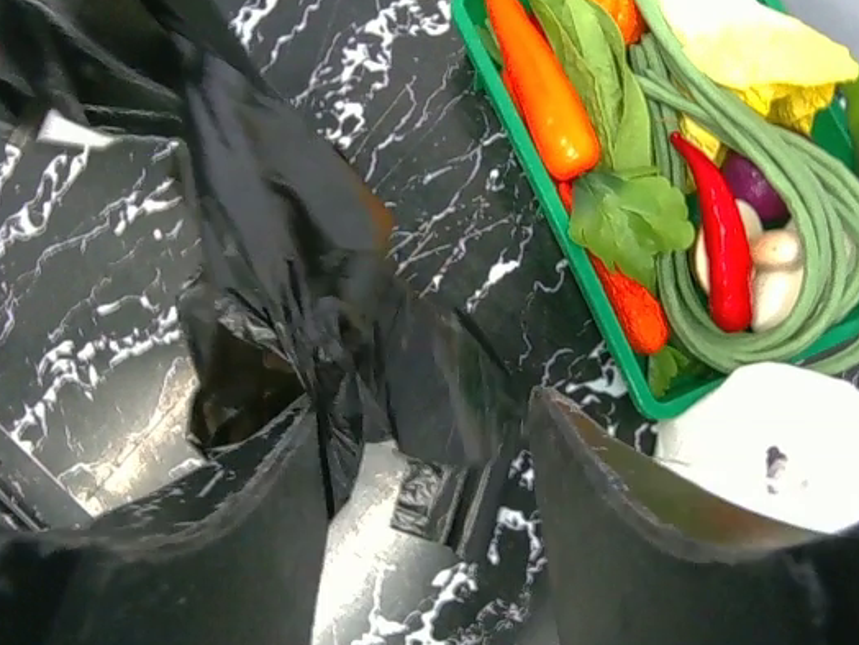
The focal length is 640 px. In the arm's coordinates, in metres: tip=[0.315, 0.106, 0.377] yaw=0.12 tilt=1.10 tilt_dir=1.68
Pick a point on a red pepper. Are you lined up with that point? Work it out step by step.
Red pepper: at (727, 247)
Going straight down, the gripper lands at: (439, 452)
Offset right in the picture ≈ 0.210 m
Offset up in the picture ≈ 0.142 m
Picture right, in the arm's axes = (cos(yaw), sin(yaw)) = (cos(0.12), sin(0.12)) = (0.993, 0.120)
Picture up, in the arm's axes = (-sin(yaw), cos(yaw)) = (-0.120, 0.993)
Move = offset right * picture right + offset up * picture up = 0.210 * (0.993, 0.120) + 0.142 * (-0.120, 0.993) = (0.191, 0.166) m
Goal = tip + move = (0.315, 0.106) + (0.191, 0.166) = (0.506, 0.272) m
Length of the move = sqrt(0.191^2 + 0.166^2) = 0.253 m
Lined up (within 0.02 m)? 0.253 >= 0.02, so no
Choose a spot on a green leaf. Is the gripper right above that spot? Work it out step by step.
Green leaf: at (625, 219)
Going straight down, the gripper lands at: (439, 452)
Offset right in the picture ≈ 0.139 m
Offset up in the picture ≈ 0.166 m
Picture right, in the arm's axes = (cos(yaw), sin(yaw)) = (cos(0.12), sin(0.12)) = (0.993, 0.120)
Picture up, in the arm's axes = (-sin(yaw), cos(yaw)) = (-0.120, 0.993)
Move = offset right * picture right + offset up * picture up = 0.139 * (0.993, 0.120) + 0.166 * (-0.120, 0.993) = (0.118, 0.182) m
Goal = tip + move = (0.315, 0.106) + (0.118, 0.182) = (0.433, 0.288) m
Length of the move = sqrt(0.118^2 + 0.182^2) = 0.217 m
Lined up (within 0.02 m)? 0.217 >= 0.02, so no
